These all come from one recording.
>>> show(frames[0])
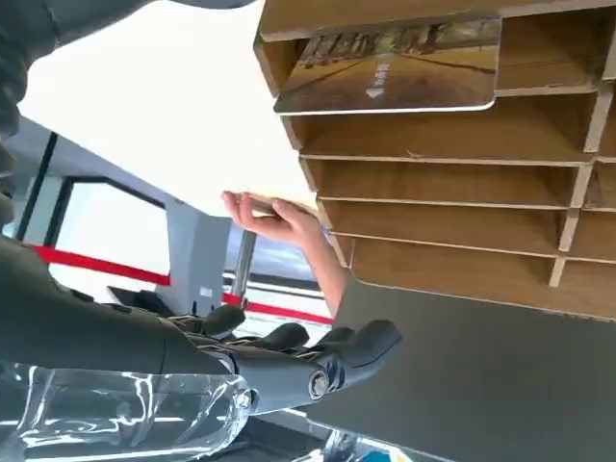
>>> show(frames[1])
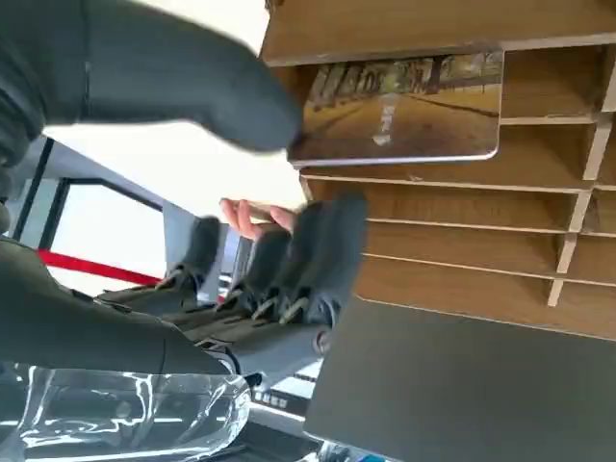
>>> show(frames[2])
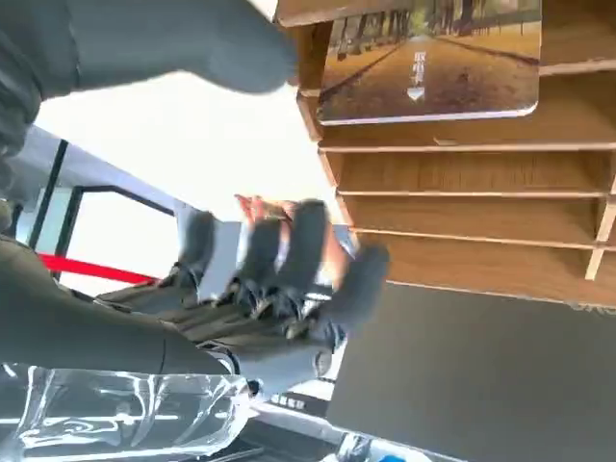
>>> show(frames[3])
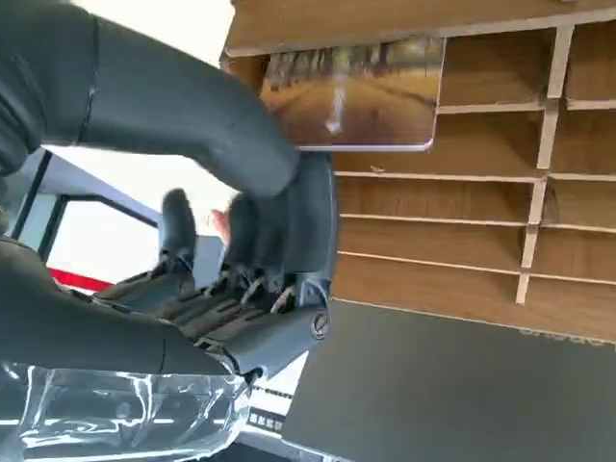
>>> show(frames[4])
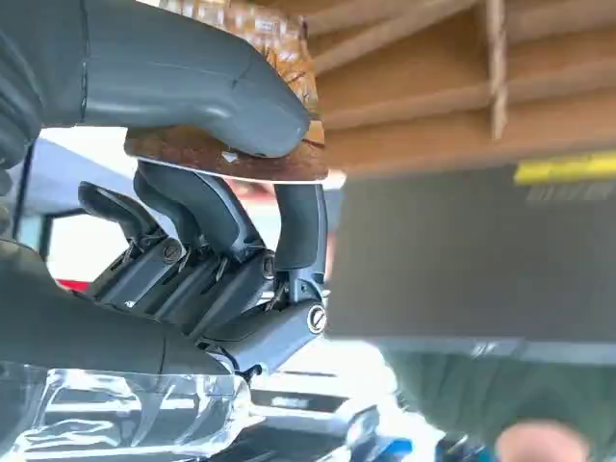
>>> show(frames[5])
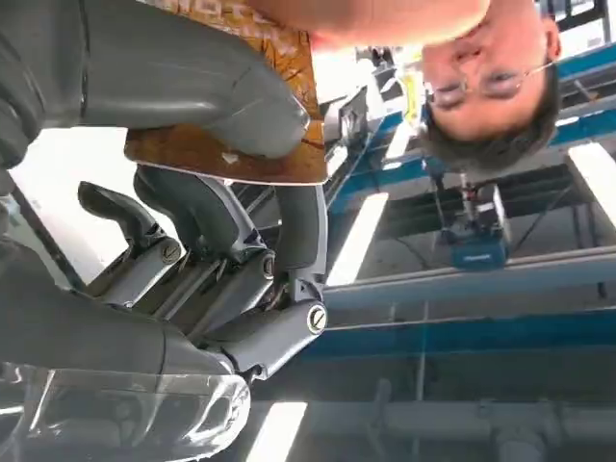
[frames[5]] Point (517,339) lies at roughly 240 cm from the camera.
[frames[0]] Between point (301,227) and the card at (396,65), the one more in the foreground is the card at (396,65).
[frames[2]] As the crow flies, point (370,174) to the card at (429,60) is 8 cm.
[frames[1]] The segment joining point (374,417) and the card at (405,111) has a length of 24 cm.
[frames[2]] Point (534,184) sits 16 cm from the camera.
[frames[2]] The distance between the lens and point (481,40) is 10 cm.
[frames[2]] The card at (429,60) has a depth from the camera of 11 cm.
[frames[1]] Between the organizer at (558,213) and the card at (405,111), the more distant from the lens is the organizer.
